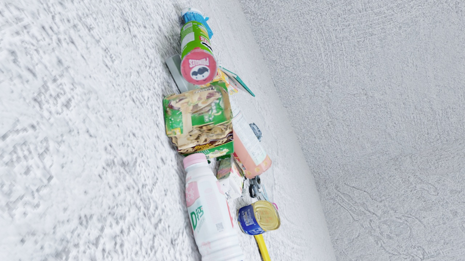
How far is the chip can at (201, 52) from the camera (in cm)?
73.0
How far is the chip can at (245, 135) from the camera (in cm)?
71.6
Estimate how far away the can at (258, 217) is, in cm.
80.3
